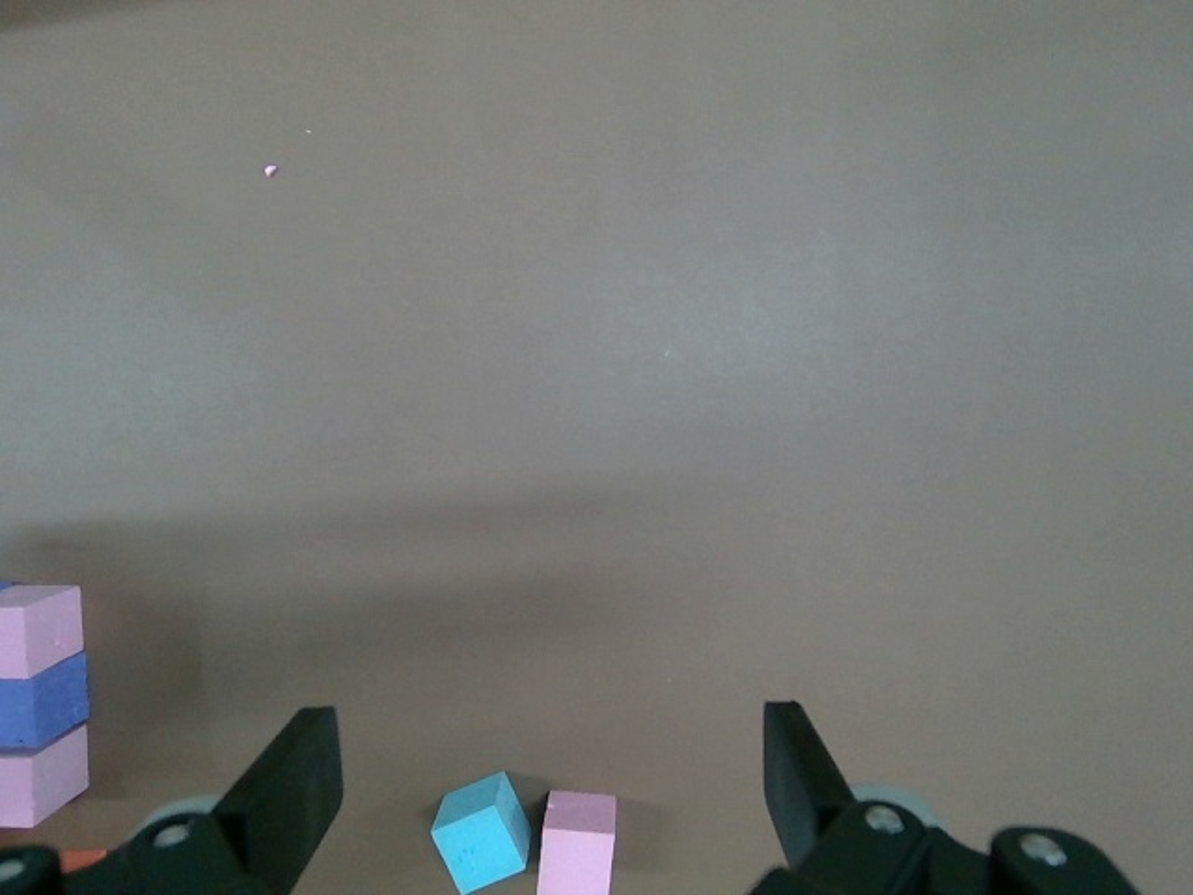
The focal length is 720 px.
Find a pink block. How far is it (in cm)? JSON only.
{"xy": [40, 614], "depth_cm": 59.4}
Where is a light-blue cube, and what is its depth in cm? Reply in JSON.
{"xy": [481, 828], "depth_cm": 58.6}
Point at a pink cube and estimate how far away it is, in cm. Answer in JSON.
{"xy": [582, 819], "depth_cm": 60.4}
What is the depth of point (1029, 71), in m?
0.577
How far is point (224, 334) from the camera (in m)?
0.619
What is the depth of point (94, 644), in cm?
64.8
